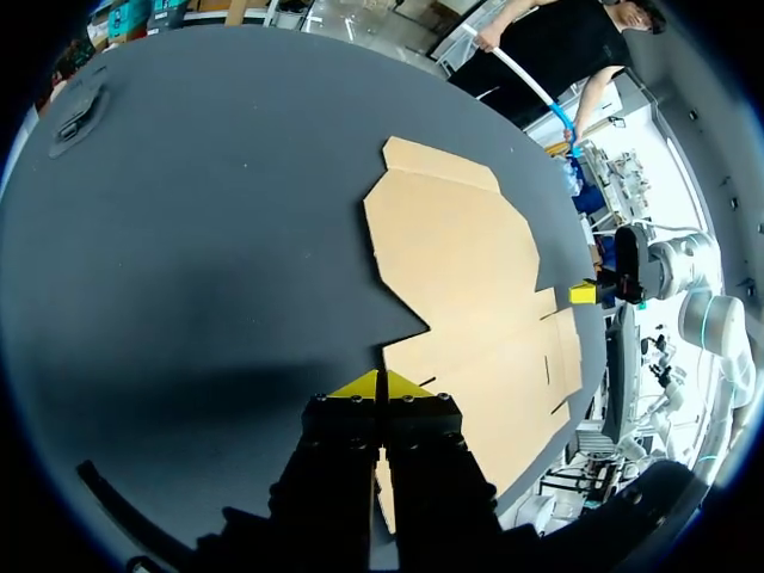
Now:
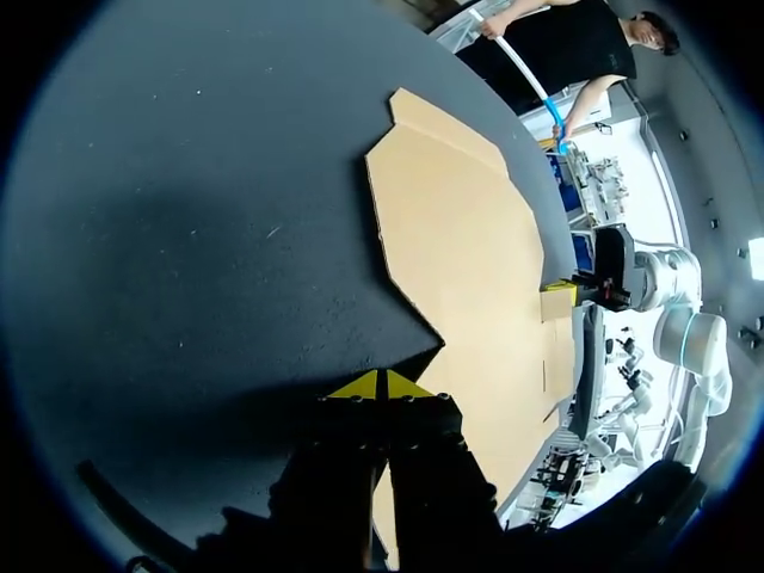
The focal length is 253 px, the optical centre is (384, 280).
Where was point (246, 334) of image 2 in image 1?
[290, 318]
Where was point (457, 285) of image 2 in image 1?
[441, 288]
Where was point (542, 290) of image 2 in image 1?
[537, 291]
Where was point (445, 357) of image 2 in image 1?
[431, 340]
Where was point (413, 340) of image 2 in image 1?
[404, 327]
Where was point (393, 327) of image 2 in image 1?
[387, 317]
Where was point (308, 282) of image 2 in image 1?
[328, 287]
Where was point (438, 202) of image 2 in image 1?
[423, 226]
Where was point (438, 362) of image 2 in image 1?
[425, 343]
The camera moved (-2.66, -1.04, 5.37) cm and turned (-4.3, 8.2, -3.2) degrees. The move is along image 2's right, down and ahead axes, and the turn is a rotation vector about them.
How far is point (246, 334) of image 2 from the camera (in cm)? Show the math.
Same point in image 1: (290, 318)
Lens distortion: too large to triangulate
Depth ≈ 7.4 cm
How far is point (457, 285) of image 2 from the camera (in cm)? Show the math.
Same point in image 1: (441, 288)
Lens distortion: small
Corrected for the turn = (441, 288) rotated by (4.3, -8.2, 3.2) degrees = (404, 271)
Parallax in x = 404 - 457 = -53 px
Pixels from centre = 404 - 384 = 20 px
Depth = (focal length × move right - pixels from centre × move ahead) / parallax = (253 × (-2.66) - 20 × 5.37) / (-53) = (-672.98 - 107.4) / (-53) = -780.38 / (-53) = 14.7 cm
